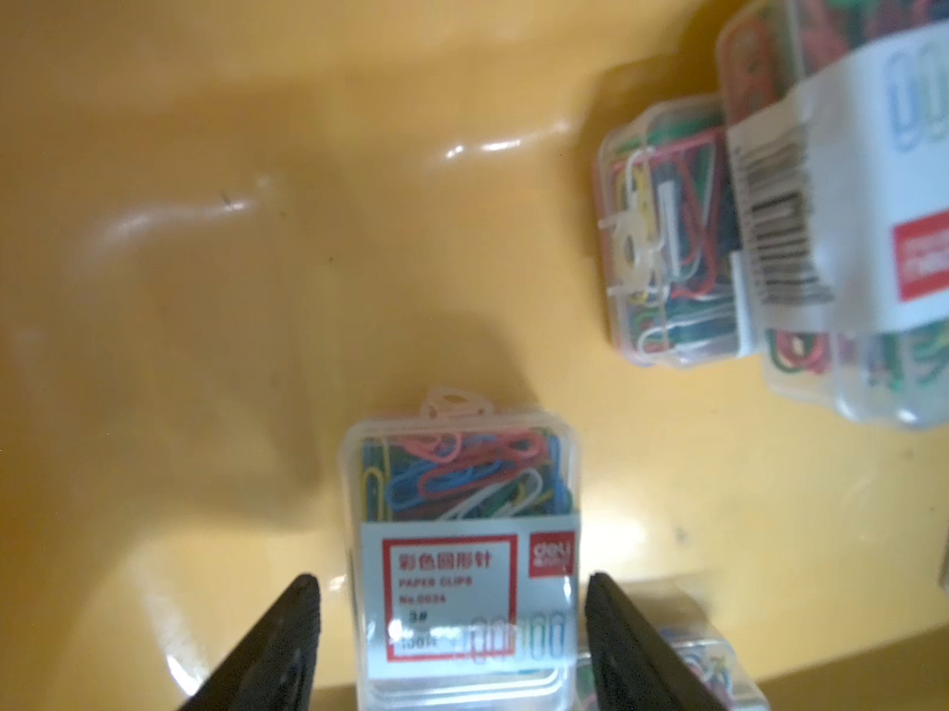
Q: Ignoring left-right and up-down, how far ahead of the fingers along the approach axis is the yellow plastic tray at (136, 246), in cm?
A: 3.0 cm.
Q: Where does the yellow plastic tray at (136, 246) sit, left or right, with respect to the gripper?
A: Left.
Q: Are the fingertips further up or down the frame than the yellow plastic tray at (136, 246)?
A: Down.
